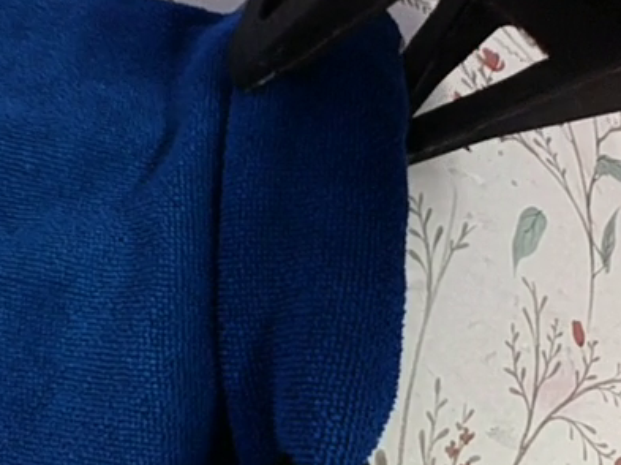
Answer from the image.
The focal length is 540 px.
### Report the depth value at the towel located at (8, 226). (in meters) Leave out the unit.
0.102

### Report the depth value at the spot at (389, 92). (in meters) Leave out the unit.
0.117

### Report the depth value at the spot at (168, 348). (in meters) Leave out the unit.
0.101

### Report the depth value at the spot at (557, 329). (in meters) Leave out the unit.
0.148

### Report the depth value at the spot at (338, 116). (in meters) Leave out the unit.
0.110

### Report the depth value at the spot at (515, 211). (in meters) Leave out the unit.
0.162

